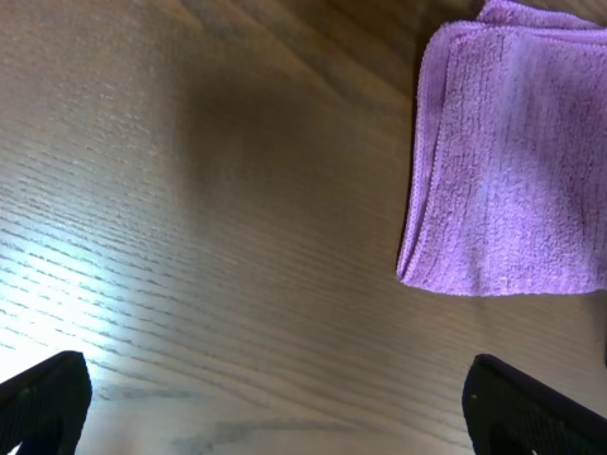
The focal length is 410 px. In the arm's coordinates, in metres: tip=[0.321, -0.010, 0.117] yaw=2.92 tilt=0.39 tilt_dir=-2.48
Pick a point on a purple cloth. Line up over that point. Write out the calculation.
Purple cloth: at (543, 84)
Where the gripper would land: (209, 255)
Gap right in the image ≈ 0.198 m
Gap up in the image ≈ 0.099 m
Image right, in the arm's axes = (cos(yaw), sin(yaw)) = (cos(2.92), sin(2.92)) = (-0.976, 0.220)
Image up, in the arm's axes = (-sin(yaw), cos(yaw)) = (-0.220, -0.976)
Move = gap right * image right + gap up * image up = 0.198 * (-0.976, 0.220) + 0.099 * (-0.220, -0.976) = (-0.215, -0.053) m
Target = tip + move = (0.321, -0.010) + (-0.215, -0.053) = (0.106, -0.063) m
Distance to move = sqrt((-0.215)^2 + (-0.053)^2) = 0.221 m
Lined up before moving (within 0.02 m)? 0.221 >= 0.02, so no
